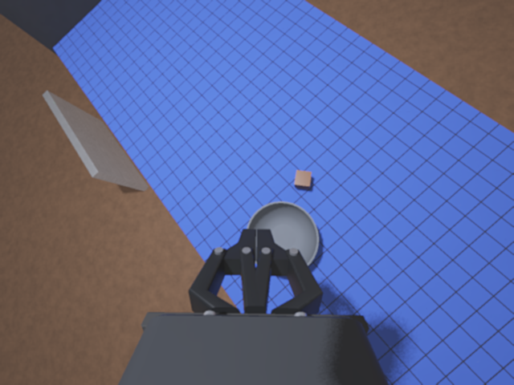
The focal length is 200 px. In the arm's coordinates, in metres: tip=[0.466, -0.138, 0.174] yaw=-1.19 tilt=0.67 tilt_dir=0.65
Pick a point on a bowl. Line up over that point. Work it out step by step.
Bowl: at (287, 228)
Going straight down, the gripper lands at: (284, 234)
Gap right in the picture ≈ 0.005 m
Gap up in the picture ≈ 0.011 m
Picture right, in the arm's axes = (cos(yaw), sin(yaw)) = (cos(-1.19), sin(-1.19)) = (0.372, -0.928)
Picture up, in the arm's axes = (-sin(yaw), cos(yaw)) = (0.928, 0.372)
Move = gap right × picture right + gap up × picture up = 0.005 × (0.372, -0.928) + 0.011 × (0.928, 0.372) = (0.012, -0.001) m
New position = tip + move = (0.466, -0.138) + (0.012, -0.001) = (0.478, -0.139) m
Length of the move = √(0.012² + (-0.001)²) = 0.012 m
Already lined up (within 0.02 m)? 0.012 < 0.02, so yes
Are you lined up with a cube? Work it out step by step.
Cube: at (303, 179)
Going straight down, the gripper lands at: (284, 234)
Gap right in the picture ≈ 0.036 m
Gap up in the picture ≈ 0.102 m
Picture right, in the arm's axes = (cos(yaw), sin(yaw)) = (cos(-1.19), sin(-1.19)) = (0.372, -0.928)
Picture up, in the arm's axes = (-sin(yaw), cos(yaw)) = (0.928, 0.372)
Move = gap right × picture right + gap up × picture up = 0.036 × (0.372, -0.928) + 0.102 × (0.928, 0.372) = (0.108, 0.005) m
New position = tip + move = (0.466, -0.138) + (0.108, 0.005) = (0.574, -0.133) m
Length of the move = √(0.108² + 0.005²) = 0.108 m
Lined up (within 0.02 m)? 0.108 ≥ 0.02, so no
